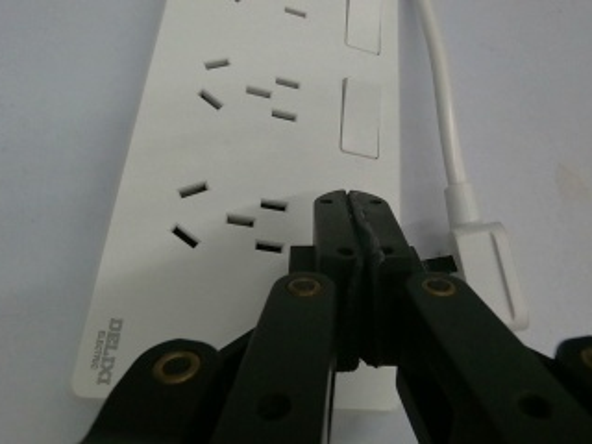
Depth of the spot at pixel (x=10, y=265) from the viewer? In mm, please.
Approximately 122 mm.
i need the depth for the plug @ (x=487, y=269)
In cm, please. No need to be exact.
It's about 12 cm away.
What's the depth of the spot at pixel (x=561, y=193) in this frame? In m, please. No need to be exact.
Its depth is about 0.19 m.
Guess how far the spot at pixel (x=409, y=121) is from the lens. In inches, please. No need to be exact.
About 7 in from the camera.
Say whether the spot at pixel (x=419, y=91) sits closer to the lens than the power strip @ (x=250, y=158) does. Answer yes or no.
No.
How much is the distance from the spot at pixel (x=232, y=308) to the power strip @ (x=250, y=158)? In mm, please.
Around 45 mm.
